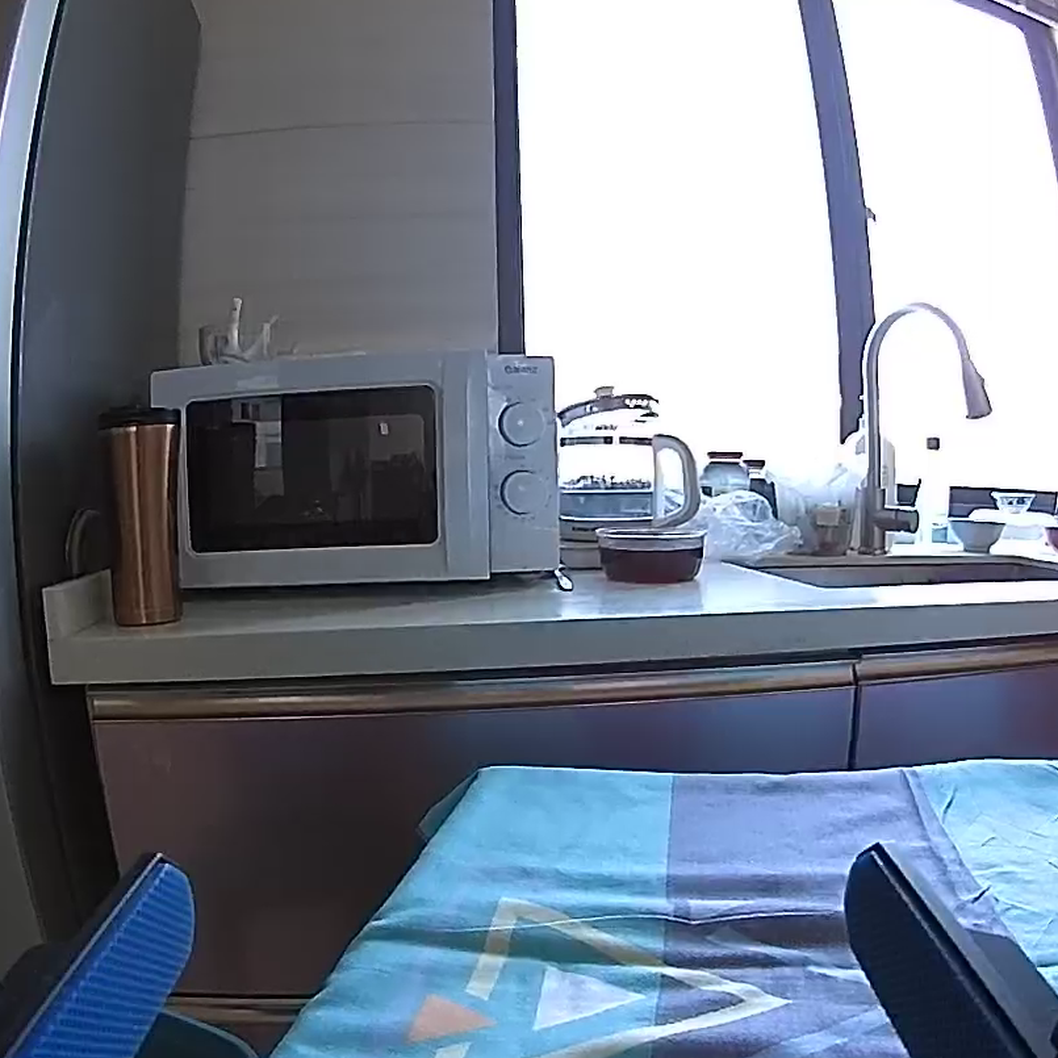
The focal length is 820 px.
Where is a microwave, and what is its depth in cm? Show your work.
Pixel: (405, 464)
Endpoints: (350, 354), (359, 581)
Span in pixels = sqrt((359 - 350)**2 + (581 - 354)**2) = 227 px
Physical span ~ 24.2 cm
Depth = focal length * physical span / span in pixels = 820 * 24.2 / 227 = 87.4 cm
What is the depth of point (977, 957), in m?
0.077
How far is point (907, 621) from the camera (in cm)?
74.8
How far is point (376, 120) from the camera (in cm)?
111.3
